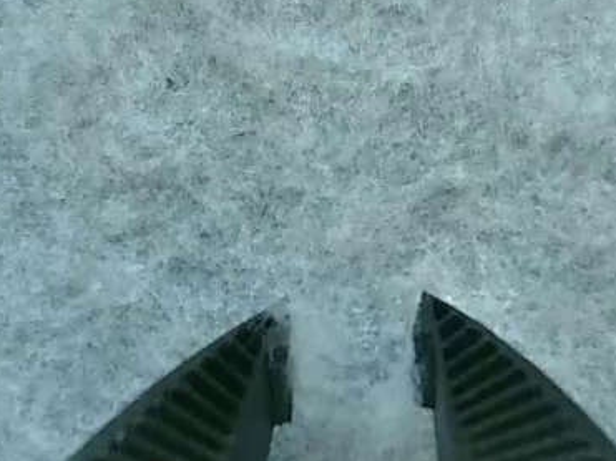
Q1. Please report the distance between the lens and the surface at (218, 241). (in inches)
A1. 5 in

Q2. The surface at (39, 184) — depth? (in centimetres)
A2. 14 cm

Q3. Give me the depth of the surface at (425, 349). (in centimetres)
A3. 12 cm

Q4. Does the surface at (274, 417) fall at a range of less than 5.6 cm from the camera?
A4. no

